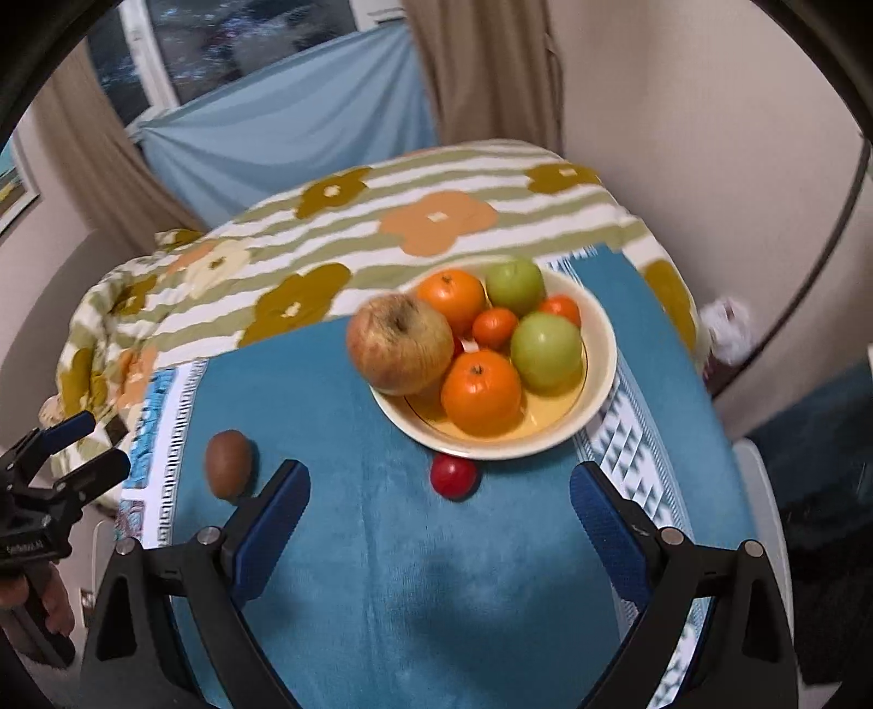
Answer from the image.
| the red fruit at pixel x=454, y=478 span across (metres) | 0.03 |
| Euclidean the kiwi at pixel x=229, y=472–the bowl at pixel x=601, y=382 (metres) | 0.30 |
